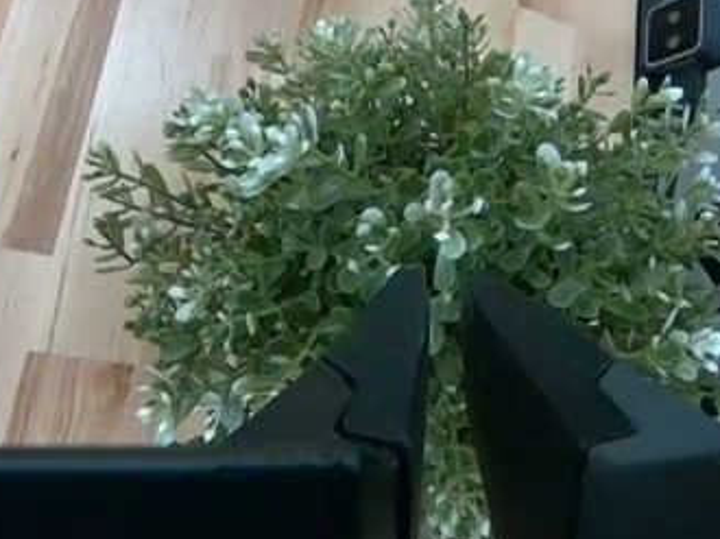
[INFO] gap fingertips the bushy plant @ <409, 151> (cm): 8.3
